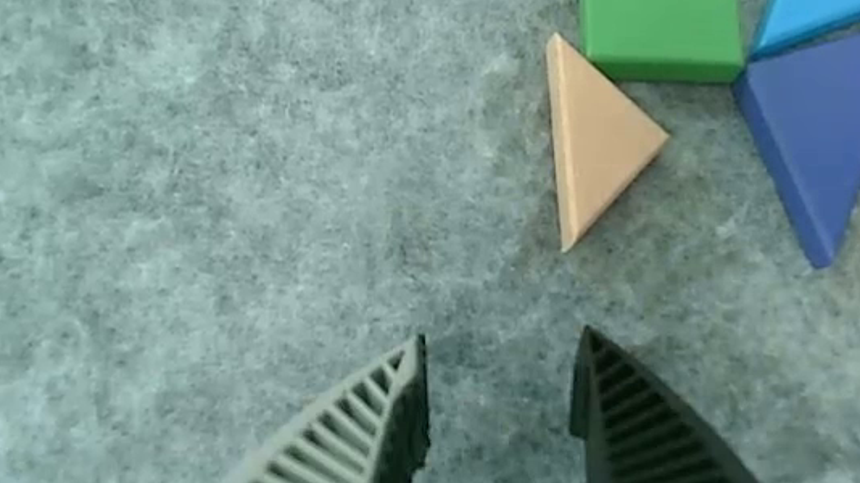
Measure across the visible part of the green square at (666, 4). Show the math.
Physical size ≈ 3.5 cm
Edge pixels: (580, 4), (738, 4)
Apparent size = 738 - 580 = 158 px
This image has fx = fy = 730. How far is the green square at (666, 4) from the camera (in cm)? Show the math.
Depth = focal length · physical size / apparent size = 730 · 3.5 / 158 = 16.2 cm
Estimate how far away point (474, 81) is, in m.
0.163
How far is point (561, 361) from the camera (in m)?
0.151
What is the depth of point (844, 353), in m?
0.159
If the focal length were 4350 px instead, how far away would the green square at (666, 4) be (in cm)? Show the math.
Depth = focal length · physical size / apparent size = 4350 · 3.5 / 158 = 96.4 cm
